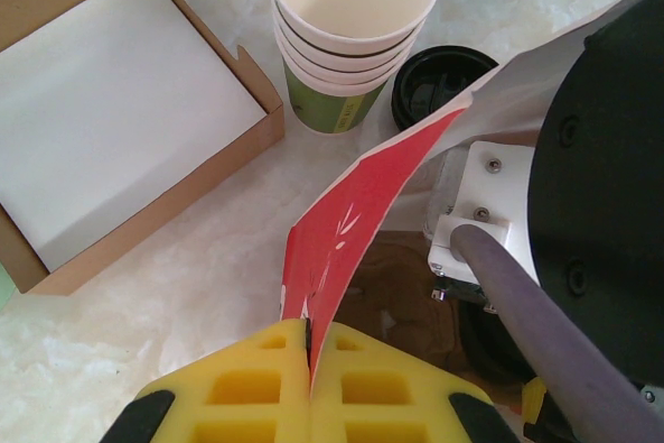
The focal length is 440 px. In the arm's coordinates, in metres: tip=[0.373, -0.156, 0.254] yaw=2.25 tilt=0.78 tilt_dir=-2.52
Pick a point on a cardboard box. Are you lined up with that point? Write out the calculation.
Cardboard box: pixel (0, 17)
Spot straight below the gripper: (292, 335)
Gap right in the picture ≈ -0.233 m
Gap up in the picture ≈ 0.233 m
Picture right, in the arm's axes = (cos(yaw), sin(yaw)) = (cos(2.25), sin(2.25)) = (-0.628, 0.778)
Picture up, in the arm's axes = (-sin(yaw), cos(yaw)) = (-0.778, -0.628)
Move = gap right × picture right + gap up × picture up = -0.233 × (-0.628, 0.778) + 0.233 × (-0.778, -0.628) = (-0.035, -0.328) m
Target = tip + move = (0.373, -0.156) + (-0.035, -0.328) = (0.338, -0.484) m
Distance to move = √((-0.035)² + (-0.328)²) = 0.330 m
Lined up (within 0.02 m)? 0.330 ≥ 0.02, so no
